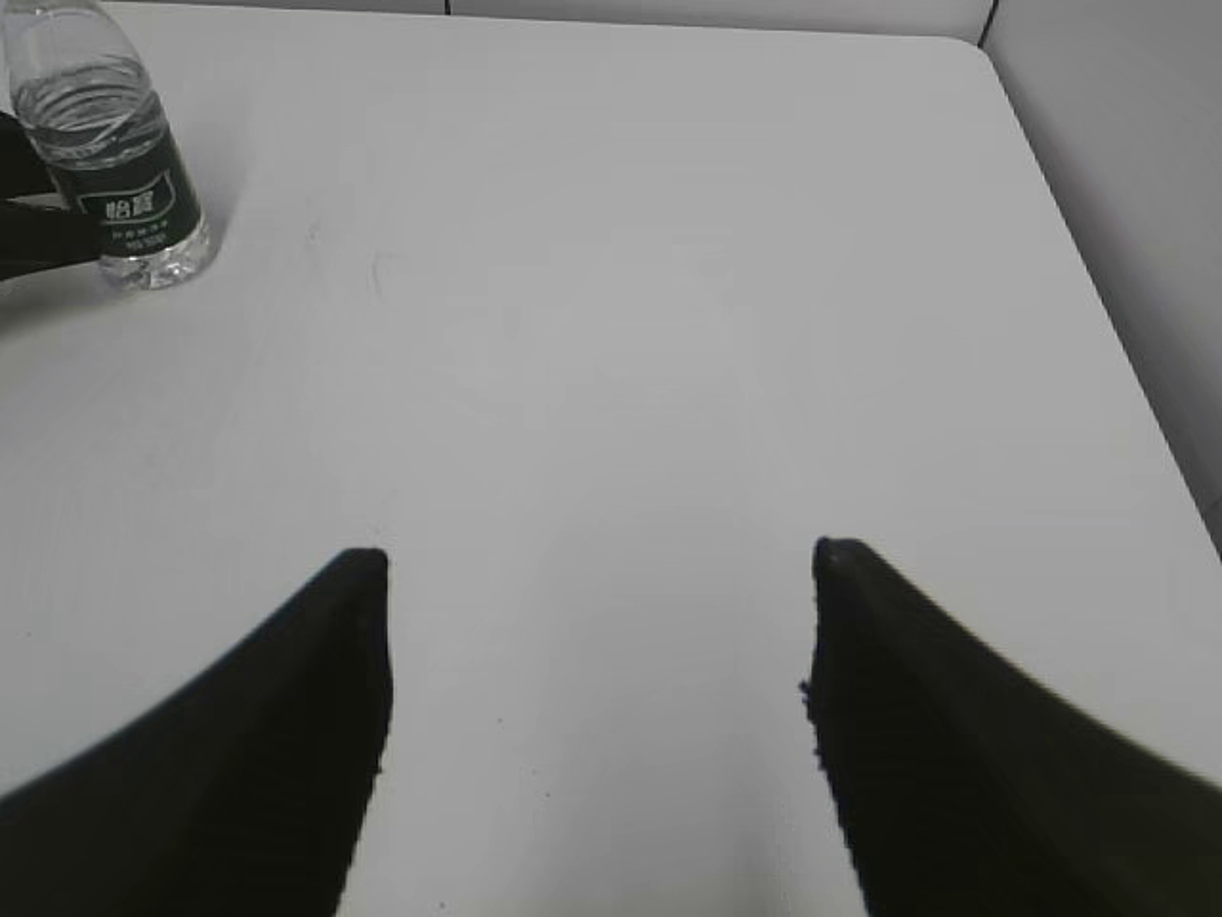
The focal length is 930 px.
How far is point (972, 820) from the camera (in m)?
0.075
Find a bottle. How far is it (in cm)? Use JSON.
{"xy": [121, 157], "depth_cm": 42.5}
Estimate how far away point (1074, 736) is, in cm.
7.7
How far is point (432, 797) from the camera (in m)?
0.340
